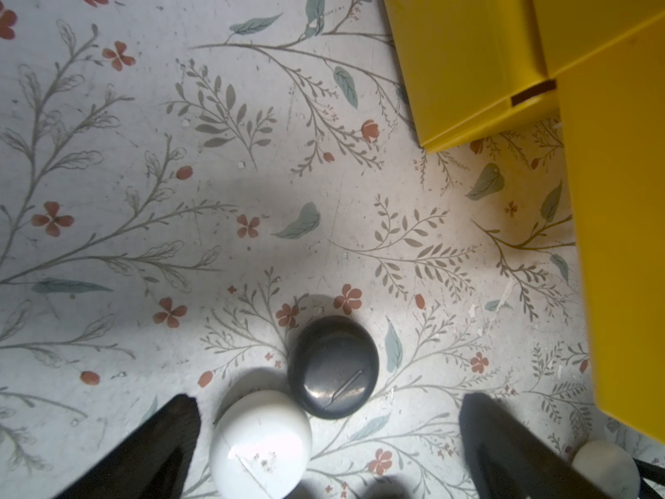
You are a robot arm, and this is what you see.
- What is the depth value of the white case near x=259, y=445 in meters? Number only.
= 0.128
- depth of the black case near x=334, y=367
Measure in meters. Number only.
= 0.139
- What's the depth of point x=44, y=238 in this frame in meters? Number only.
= 0.119
